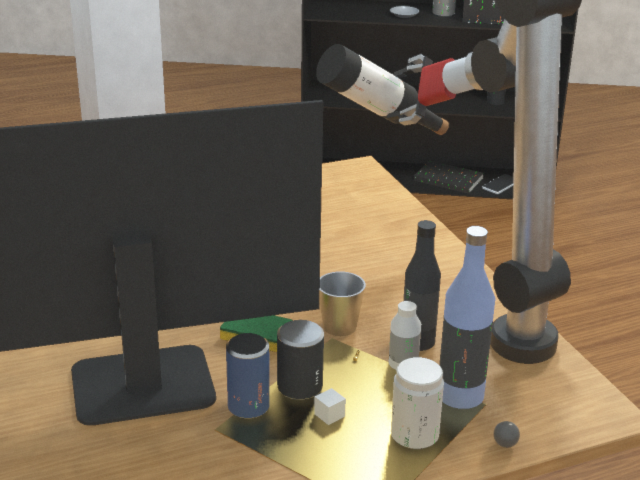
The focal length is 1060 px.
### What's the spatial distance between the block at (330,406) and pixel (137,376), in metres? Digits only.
0.31

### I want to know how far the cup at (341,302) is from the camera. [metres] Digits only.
1.81

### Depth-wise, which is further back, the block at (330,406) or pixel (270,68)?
pixel (270,68)

